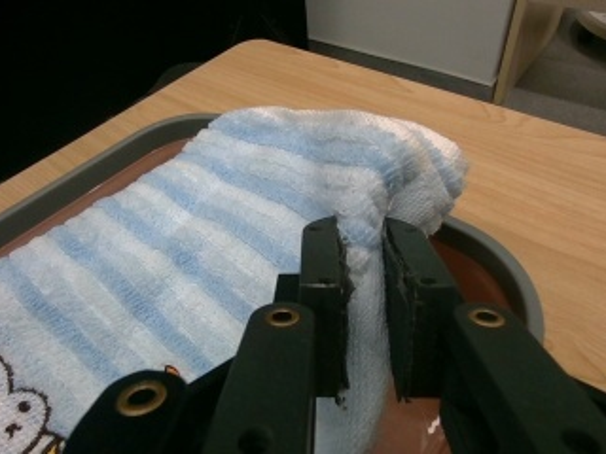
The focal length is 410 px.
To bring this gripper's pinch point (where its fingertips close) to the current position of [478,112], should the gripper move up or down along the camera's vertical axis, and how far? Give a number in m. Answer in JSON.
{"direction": "up", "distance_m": 0.100}

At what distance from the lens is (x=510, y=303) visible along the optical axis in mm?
127

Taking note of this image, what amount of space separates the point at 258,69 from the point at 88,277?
13.84 inches

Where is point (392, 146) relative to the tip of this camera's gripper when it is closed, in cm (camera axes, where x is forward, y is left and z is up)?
(0.6, -1.2, 3.0)

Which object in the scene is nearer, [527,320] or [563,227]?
[527,320]

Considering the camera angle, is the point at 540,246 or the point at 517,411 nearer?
the point at 517,411

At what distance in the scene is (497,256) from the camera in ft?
0.427

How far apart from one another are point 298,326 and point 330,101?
0.323 metres

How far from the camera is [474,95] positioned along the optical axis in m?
1.250

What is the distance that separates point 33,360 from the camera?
0.308ft

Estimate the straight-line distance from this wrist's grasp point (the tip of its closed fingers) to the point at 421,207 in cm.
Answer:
2.8

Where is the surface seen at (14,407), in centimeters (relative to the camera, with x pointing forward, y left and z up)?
(8.9, 6.1, -3.8)

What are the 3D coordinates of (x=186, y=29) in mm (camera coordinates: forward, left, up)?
(1242, 346, 592)

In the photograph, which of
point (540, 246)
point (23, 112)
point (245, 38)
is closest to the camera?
point (540, 246)

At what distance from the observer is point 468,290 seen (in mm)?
146

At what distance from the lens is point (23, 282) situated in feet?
0.343

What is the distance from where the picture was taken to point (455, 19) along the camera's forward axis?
46.18 inches

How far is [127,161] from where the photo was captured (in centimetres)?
20.2

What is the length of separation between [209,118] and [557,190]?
0.733 ft

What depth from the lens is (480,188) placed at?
272mm

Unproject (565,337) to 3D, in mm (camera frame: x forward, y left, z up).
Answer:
(198, -131, -55)

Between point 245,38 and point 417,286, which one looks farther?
point 245,38

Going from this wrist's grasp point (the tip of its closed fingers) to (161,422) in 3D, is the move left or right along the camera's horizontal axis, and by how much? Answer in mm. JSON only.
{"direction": "left", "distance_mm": 32}

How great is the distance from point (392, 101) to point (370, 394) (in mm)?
310

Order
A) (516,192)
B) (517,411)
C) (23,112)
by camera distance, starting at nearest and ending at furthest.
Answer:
(517,411), (516,192), (23,112)

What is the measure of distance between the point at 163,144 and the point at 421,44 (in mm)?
1278

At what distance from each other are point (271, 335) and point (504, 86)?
139.6 centimetres
